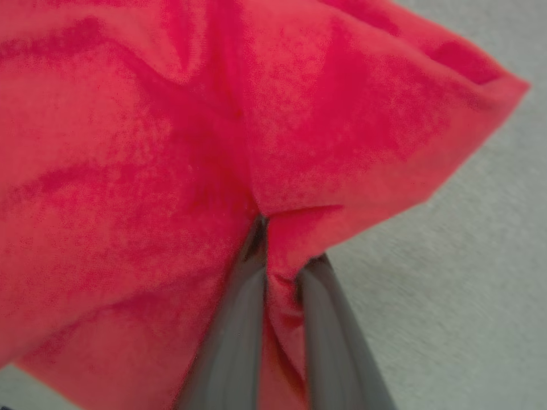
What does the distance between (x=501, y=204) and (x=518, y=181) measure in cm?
2.2

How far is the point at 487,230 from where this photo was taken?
0.571ft

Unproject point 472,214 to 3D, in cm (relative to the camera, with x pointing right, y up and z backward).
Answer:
(12.3, -0.6, -16.8)

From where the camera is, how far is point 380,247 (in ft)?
0.491

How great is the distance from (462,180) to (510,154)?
0.150 ft

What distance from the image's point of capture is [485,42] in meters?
0.157

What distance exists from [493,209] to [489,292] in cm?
5.7

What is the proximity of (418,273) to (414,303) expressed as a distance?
20 mm

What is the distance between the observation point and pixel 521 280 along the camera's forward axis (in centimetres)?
18.9

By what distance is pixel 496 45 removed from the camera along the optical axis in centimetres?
16.1

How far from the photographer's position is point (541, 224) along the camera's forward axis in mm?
192

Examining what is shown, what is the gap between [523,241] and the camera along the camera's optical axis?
188mm

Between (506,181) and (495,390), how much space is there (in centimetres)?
15.1

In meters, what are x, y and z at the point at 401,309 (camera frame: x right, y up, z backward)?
(0.076, -0.062, -0.162)

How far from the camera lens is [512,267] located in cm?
18.6

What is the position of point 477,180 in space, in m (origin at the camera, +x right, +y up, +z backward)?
(0.125, 0.015, -0.166)

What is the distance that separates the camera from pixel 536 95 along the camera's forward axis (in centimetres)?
17.8

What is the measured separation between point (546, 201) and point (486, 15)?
5.37 inches
